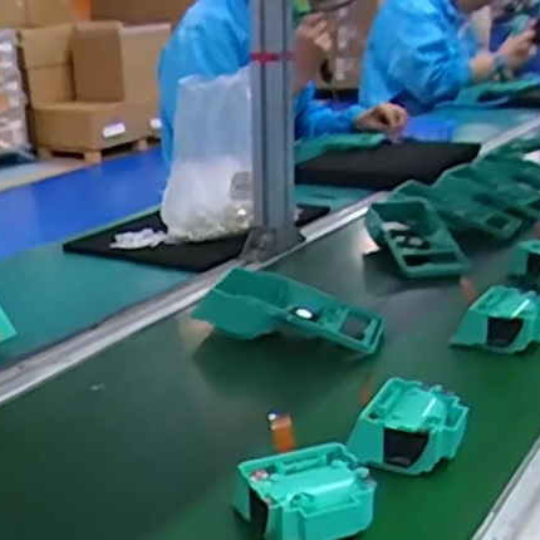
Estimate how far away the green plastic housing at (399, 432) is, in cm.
60.0
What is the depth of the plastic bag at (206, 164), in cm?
114.7
